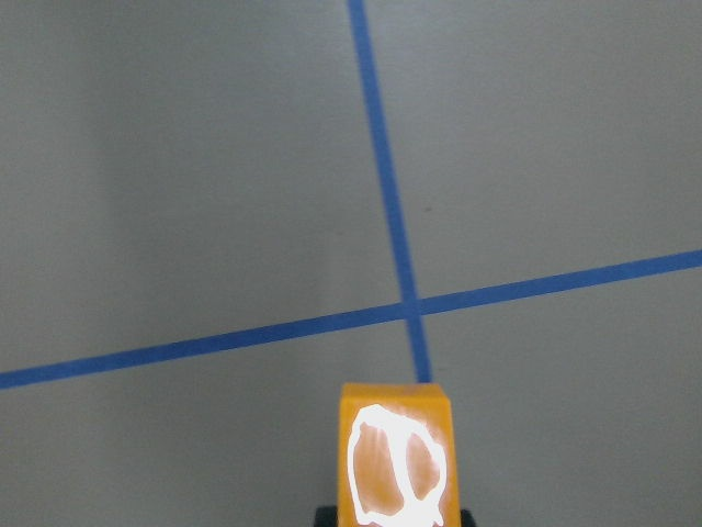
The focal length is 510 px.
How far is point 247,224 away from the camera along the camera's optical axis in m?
0.299

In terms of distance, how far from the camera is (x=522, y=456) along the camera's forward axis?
0.988 feet

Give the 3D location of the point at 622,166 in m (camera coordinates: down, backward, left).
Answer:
(-0.056, -0.298, -0.159)

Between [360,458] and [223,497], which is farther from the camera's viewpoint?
[223,497]

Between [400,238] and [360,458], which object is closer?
[360,458]

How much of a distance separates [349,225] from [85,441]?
204 mm

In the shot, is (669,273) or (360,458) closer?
(360,458)

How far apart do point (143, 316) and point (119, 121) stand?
0.116 meters

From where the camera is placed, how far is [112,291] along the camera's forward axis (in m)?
0.301

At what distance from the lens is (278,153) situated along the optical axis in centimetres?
29.8

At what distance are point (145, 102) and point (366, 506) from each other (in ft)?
0.856

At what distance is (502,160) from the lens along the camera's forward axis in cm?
29.8

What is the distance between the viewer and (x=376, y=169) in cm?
29.9

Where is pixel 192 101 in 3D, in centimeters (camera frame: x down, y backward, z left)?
(-9.4, -29.8, 9.4)

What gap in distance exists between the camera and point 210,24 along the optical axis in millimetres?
297

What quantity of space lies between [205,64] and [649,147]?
266 millimetres

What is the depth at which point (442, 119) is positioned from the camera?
0.976 ft

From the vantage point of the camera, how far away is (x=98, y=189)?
30.0 centimetres

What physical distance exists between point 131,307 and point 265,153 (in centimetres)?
12.2

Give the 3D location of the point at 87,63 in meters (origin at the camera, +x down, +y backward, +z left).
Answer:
(-0.117, -0.298, 0.156)

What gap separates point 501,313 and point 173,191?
0.677ft
